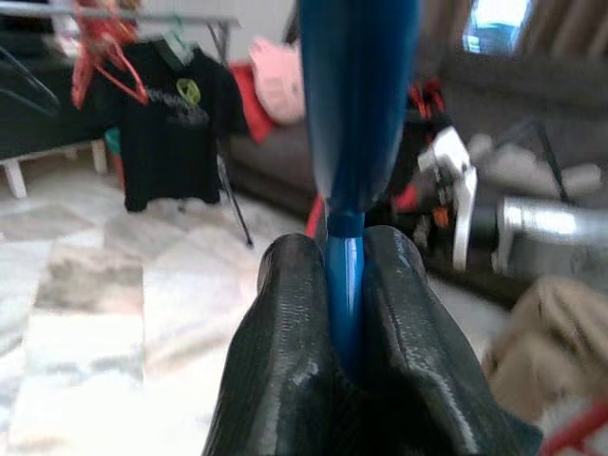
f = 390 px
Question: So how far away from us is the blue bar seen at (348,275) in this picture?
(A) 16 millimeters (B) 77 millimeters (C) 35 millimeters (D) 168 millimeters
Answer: (B)

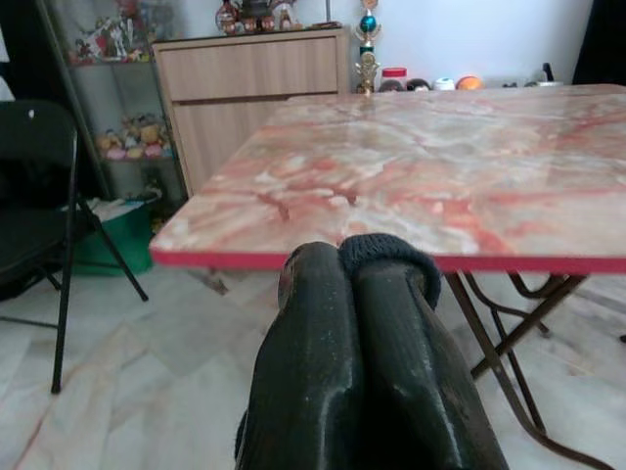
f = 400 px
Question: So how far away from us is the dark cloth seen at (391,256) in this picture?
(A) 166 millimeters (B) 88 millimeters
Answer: (B)

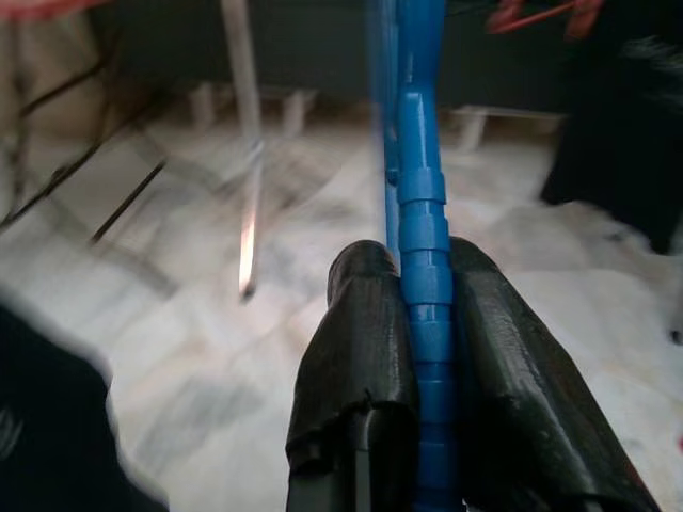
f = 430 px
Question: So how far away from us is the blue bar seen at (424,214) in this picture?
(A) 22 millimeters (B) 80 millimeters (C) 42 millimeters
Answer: (B)

